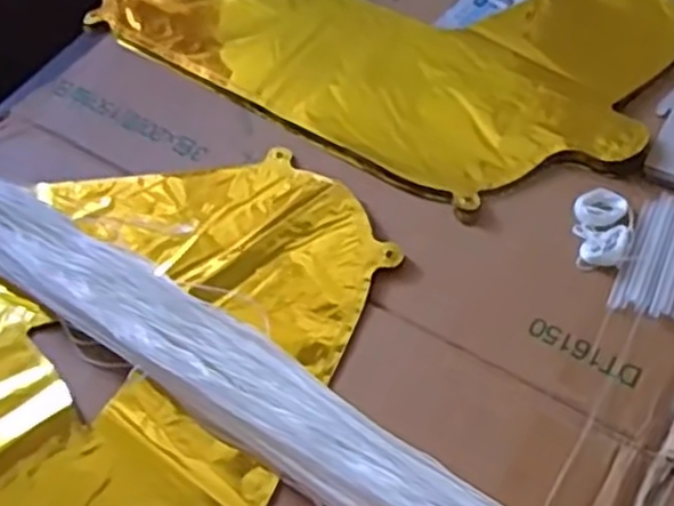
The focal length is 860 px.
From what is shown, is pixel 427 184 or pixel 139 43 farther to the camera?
pixel 139 43

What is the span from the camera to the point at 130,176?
1.830ft

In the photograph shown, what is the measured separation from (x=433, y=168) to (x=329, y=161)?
0.067 meters

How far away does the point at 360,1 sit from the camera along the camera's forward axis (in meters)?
0.636

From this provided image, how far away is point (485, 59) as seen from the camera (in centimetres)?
58.4

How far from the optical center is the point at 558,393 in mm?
452

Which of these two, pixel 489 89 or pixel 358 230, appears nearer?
pixel 358 230

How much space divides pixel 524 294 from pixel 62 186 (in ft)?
0.977

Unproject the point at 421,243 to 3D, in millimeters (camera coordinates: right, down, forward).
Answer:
(51, -5, 509)

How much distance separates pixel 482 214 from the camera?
520 millimetres

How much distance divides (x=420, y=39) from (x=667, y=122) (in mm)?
179

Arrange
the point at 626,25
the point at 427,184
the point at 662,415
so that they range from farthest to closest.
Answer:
the point at 626,25 → the point at 427,184 → the point at 662,415

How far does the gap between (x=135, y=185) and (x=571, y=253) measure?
0.275 meters

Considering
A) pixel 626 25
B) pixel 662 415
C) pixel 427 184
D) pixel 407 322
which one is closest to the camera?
pixel 662 415

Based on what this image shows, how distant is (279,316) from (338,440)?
0.085m

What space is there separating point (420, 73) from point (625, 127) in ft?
0.466

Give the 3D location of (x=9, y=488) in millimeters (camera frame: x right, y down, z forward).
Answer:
(-163, 118, 445)

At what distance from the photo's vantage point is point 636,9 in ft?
1.987

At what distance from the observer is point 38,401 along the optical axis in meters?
0.478

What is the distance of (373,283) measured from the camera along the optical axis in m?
0.495

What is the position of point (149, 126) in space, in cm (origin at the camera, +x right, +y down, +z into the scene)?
(-12.5, -8.5, 58.7)

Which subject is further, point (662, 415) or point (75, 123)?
point (75, 123)

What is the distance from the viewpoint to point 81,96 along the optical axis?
2.032 ft
